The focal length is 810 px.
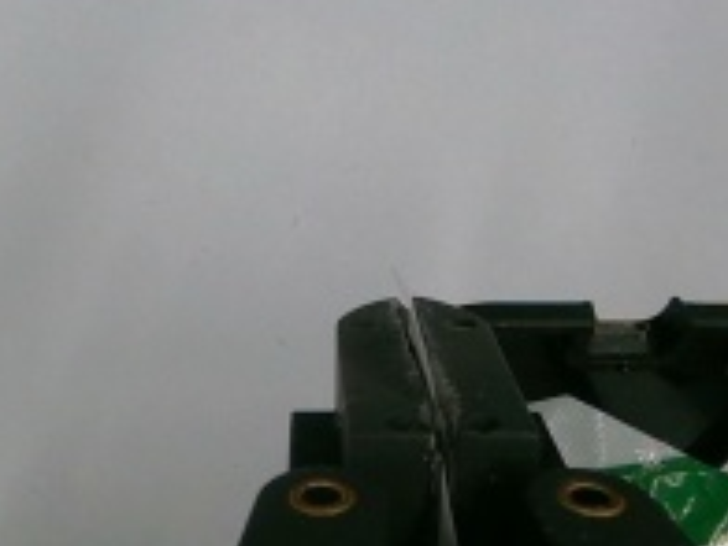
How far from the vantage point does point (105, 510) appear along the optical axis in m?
0.243

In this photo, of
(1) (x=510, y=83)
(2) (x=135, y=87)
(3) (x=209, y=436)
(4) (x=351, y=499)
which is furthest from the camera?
(1) (x=510, y=83)

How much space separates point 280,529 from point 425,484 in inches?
0.77

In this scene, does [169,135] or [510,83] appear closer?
[169,135]

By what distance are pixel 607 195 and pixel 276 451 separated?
157 millimetres

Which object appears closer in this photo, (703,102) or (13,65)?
(13,65)

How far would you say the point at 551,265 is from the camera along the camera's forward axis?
0.971 feet

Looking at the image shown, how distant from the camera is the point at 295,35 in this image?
0.319 m

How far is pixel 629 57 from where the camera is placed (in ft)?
1.098

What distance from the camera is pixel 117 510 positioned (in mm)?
243

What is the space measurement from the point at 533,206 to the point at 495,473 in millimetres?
233

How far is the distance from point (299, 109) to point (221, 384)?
110mm

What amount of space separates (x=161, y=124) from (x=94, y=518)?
0.464 ft

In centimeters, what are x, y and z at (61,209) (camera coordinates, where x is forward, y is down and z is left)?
(27.8, -2.2, 10.6)

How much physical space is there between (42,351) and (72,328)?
1.2cm

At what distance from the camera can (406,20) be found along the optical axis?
0.328m

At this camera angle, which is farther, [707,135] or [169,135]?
[707,135]

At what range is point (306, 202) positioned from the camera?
29.2cm

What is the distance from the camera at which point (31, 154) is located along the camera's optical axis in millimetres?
285

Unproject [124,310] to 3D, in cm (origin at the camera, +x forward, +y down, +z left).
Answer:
(26.8, 1.3, 8.1)

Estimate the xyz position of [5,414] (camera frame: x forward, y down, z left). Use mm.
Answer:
(250, 45, 115)

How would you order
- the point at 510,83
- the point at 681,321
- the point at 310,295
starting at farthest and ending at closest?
the point at 510,83
the point at 310,295
the point at 681,321

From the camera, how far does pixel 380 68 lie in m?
0.318
